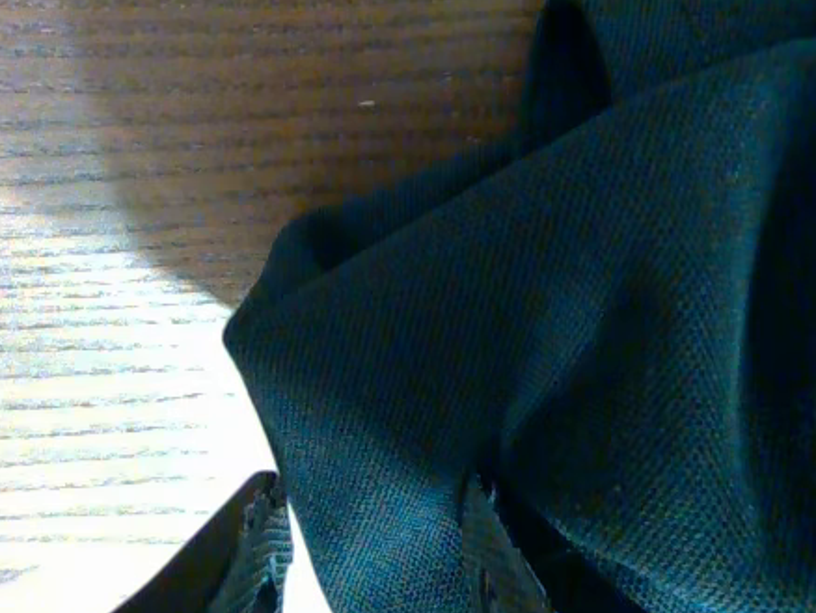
How far should you strafe to line up with the black fabric at (630,315) (m)? A rough figure will do. Return JSON. Count right as positive.
Answer:
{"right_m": 0.03}
the depth at the black fabric at (630,315) (m)? A rough figure will do. Return JSON.
Answer:
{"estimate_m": 0.08}
